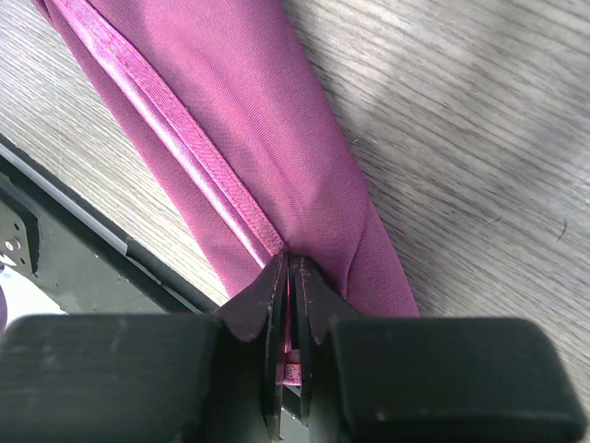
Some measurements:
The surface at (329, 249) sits 133mm from the camera.
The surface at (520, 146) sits 99mm from the camera.
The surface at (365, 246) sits 130mm from the camera.
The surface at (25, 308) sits 359mm from the camera.
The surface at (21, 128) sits 223mm from the camera.
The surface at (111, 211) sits 214mm from the camera.
